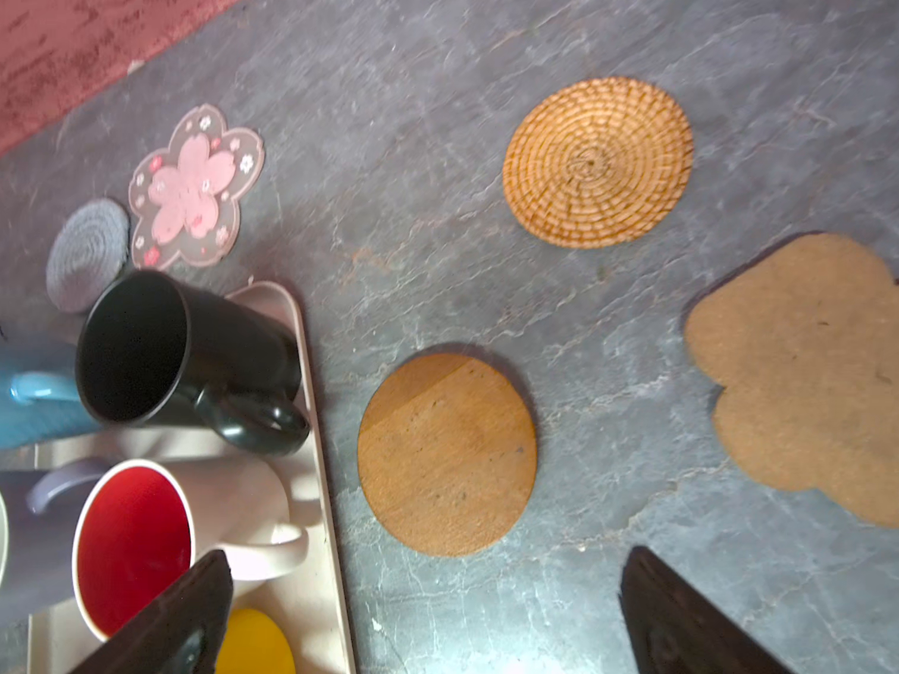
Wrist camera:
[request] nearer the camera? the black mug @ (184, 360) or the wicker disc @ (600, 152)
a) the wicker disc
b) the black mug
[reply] b) the black mug
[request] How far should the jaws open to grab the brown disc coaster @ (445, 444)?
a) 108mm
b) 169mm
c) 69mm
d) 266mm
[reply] a) 108mm
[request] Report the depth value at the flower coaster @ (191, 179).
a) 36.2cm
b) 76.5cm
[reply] a) 36.2cm
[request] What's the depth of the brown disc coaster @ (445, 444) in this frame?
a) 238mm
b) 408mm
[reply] a) 238mm
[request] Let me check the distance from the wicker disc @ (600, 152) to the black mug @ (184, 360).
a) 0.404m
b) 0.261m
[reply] b) 0.261m
